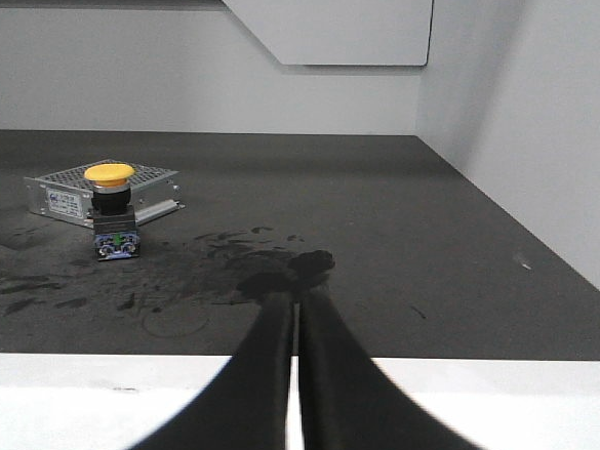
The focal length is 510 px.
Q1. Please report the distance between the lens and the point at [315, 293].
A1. 38.5cm

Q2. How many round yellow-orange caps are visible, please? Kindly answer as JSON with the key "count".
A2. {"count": 1}

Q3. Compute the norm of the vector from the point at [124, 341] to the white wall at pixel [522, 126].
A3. 43.1cm

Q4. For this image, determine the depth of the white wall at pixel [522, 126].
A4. 52.4cm

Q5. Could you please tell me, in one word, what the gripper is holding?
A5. Nothing

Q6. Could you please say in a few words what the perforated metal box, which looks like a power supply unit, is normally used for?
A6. Powering electrical equipment

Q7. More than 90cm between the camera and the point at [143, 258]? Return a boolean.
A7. false

